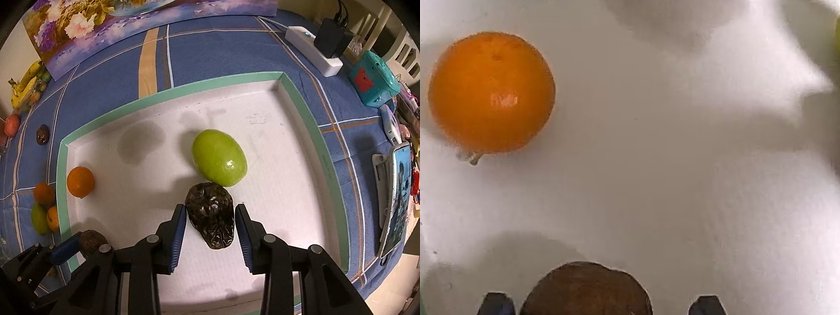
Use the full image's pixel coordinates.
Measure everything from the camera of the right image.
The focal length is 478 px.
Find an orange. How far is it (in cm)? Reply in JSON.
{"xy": [492, 92], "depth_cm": 11.7}
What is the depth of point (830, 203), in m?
0.16
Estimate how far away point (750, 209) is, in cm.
15.3
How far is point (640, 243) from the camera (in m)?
0.14
